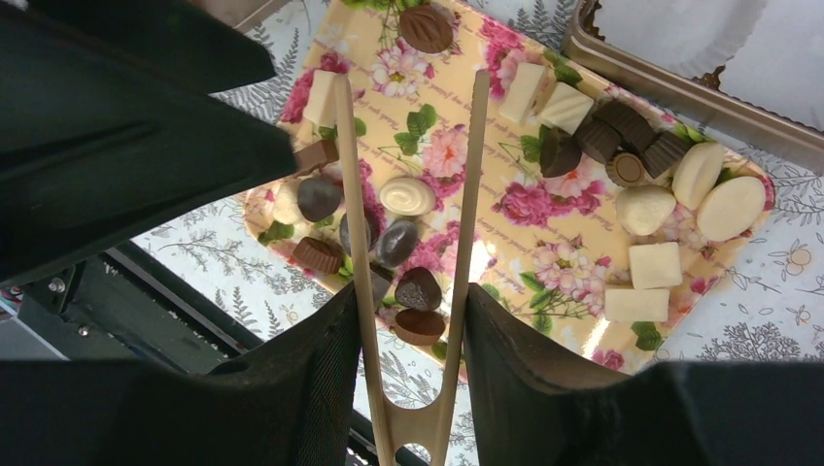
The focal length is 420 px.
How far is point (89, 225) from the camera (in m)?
0.106
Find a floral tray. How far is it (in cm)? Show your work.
Pixel: (553, 242)
Edges: (301, 75), (704, 293)
Apparent size = √((704 - 301)² + (293 - 75)²) = 458 px
Real size ≈ 29.5 cm
Distance = focal length × real size / apparent size = 420 × 29.5 / 458 = 27.1 cm
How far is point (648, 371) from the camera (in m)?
0.035
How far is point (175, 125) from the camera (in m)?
0.103
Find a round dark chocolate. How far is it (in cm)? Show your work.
Pixel: (319, 193)
Edges: (320, 180), (320, 219)
Apparent size = 219 - 180 = 39 px
Real size ≈ 2.8 cm
Distance = focal length × real size / apparent size = 420 × 2.8 / 39 = 30.2 cm
